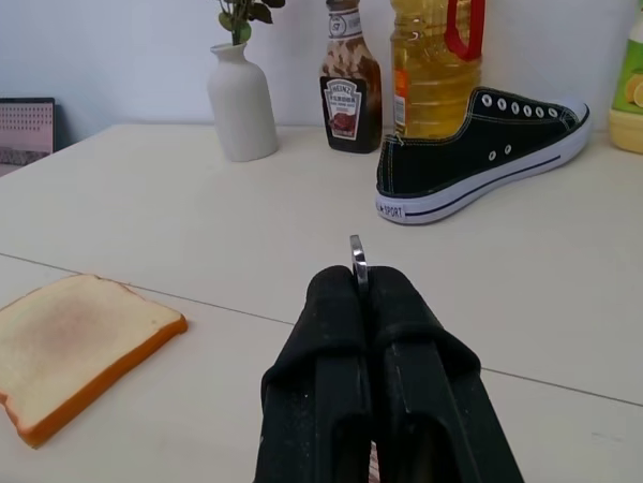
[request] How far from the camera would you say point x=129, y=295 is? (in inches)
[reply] About 12.4 inches.
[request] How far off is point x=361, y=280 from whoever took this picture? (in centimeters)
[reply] About 8.7 centimeters.
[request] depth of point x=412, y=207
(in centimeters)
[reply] About 35.9 centimeters.
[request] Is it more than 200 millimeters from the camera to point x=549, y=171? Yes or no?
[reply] Yes.
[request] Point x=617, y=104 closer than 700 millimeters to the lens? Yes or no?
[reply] Yes.
